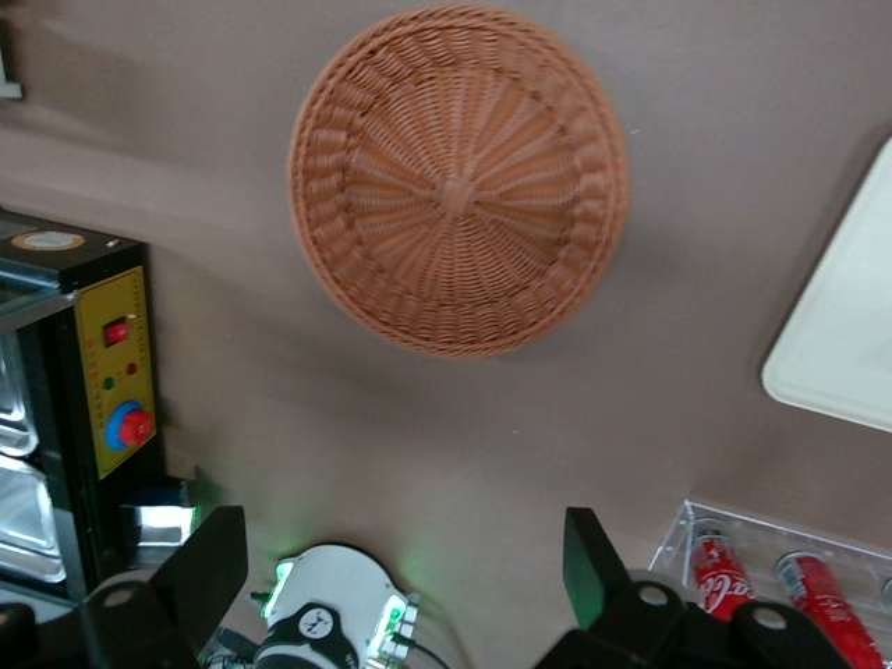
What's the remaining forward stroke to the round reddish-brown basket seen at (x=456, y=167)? about 36.3 cm
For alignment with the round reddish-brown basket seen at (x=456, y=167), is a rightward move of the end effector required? yes
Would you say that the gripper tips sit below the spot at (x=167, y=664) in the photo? no
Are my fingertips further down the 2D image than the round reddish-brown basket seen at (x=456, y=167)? yes
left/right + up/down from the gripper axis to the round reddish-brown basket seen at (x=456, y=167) 2.0 cm to the right; 15.4 cm up
